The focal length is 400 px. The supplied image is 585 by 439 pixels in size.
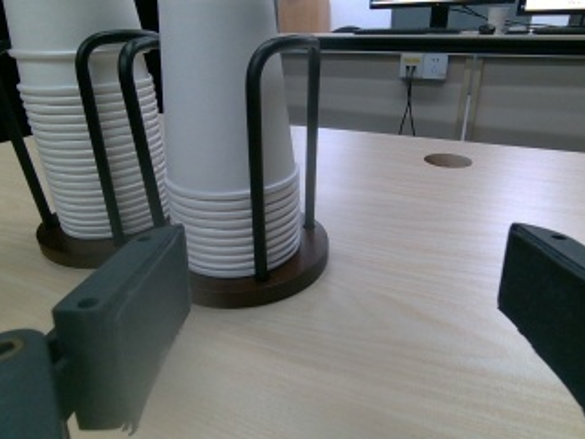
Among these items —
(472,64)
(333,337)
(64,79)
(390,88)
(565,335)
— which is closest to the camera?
(565,335)

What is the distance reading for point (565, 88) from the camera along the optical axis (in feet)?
4.242

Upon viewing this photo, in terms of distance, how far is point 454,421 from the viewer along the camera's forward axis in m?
0.145

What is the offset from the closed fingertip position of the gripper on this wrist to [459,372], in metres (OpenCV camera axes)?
(0.057, 0.059, 0.054)

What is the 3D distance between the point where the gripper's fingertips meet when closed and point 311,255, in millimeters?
122

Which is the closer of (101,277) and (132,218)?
(101,277)

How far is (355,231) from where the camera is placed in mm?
280

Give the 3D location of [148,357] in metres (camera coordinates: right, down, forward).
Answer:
(-0.028, 0.027, 0.079)

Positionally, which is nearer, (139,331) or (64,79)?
(139,331)

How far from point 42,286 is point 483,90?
152.2 centimetres

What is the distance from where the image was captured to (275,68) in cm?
18.9

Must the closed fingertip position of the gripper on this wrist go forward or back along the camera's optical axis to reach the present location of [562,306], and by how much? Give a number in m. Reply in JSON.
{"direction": "back", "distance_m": 0.048}

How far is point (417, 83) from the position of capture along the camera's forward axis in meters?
1.486

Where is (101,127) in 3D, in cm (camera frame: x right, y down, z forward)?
(-10.9, -5.3, 23.2)

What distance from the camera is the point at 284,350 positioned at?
18.3 centimetres

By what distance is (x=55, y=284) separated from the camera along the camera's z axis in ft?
0.780

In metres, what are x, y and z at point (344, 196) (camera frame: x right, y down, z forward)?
(0.044, -0.019, 0.335)

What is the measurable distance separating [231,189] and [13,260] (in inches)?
6.73

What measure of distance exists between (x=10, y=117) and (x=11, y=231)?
9.5 cm

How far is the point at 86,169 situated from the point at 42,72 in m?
0.055

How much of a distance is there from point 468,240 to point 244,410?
0.609 feet

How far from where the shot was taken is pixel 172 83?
0.186m

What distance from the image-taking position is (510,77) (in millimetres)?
1349

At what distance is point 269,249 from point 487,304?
11.8 centimetres

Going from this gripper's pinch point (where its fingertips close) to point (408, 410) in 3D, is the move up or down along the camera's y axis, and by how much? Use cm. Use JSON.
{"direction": "down", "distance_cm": 6.7}

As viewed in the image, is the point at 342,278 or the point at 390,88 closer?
the point at 342,278

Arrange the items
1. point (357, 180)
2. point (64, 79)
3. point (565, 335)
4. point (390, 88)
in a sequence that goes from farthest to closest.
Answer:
1. point (390, 88)
2. point (357, 180)
3. point (64, 79)
4. point (565, 335)
